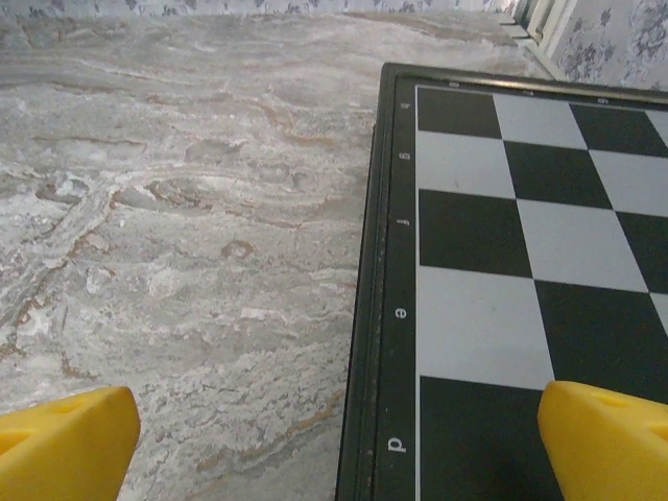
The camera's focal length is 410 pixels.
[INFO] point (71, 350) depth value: 16.0 centimetres
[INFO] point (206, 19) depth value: 34.7 centimetres
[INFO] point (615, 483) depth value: 7.1 centimetres
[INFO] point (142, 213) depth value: 20.6 centimetres
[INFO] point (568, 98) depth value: 21.4 centimetres
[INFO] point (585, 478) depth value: 7.9 centimetres
